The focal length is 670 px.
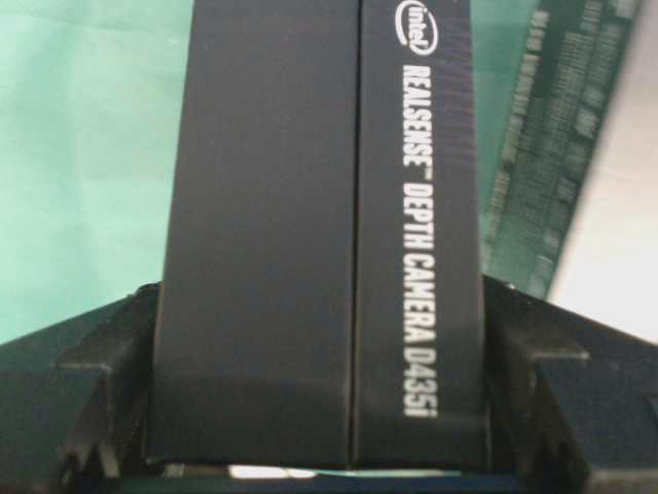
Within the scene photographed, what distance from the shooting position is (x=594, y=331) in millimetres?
100

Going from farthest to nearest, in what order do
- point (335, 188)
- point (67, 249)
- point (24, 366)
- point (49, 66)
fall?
point (67, 249)
point (49, 66)
point (335, 188)
point (24, 366)

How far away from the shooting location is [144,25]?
0.231 m

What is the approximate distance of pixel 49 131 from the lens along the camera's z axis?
260mm

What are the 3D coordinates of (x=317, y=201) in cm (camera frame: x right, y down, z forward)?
(-0.1, -0.9, 11.2)

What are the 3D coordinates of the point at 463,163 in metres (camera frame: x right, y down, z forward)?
(0.024, -0.016, 0.117)

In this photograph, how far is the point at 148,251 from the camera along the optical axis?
290mm

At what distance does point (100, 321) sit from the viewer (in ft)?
0.349

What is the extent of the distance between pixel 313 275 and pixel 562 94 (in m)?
0.110

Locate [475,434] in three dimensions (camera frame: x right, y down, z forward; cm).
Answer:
(2.3, 2.7, 10.3)

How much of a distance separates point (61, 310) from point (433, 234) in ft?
0.821

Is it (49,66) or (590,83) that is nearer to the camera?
(590,83)

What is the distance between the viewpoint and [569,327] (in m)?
0.102

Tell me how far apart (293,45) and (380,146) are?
2.5cm

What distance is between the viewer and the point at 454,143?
11.8 cm

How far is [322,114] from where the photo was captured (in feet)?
0.385

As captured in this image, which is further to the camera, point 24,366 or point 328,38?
point 328,38

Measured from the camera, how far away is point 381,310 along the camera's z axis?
0.107 metres

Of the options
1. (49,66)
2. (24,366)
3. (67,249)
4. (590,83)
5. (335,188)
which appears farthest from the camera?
(67,249)

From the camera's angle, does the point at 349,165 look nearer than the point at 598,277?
Yes

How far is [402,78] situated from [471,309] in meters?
0.043

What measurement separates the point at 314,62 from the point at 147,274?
0.197 meters

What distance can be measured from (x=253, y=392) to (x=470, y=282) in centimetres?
3.9
